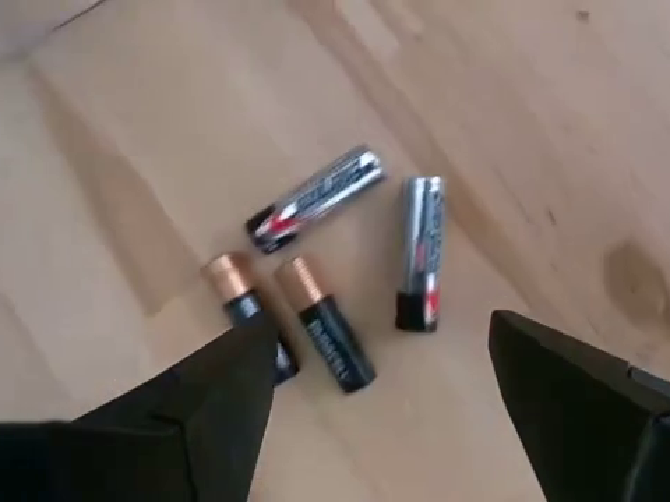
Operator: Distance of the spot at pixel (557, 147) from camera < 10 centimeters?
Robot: no
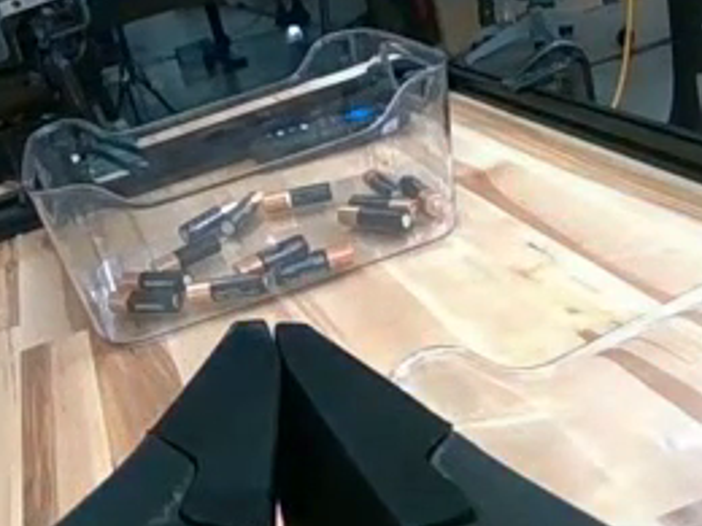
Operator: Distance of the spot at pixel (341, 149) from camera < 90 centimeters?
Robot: yes
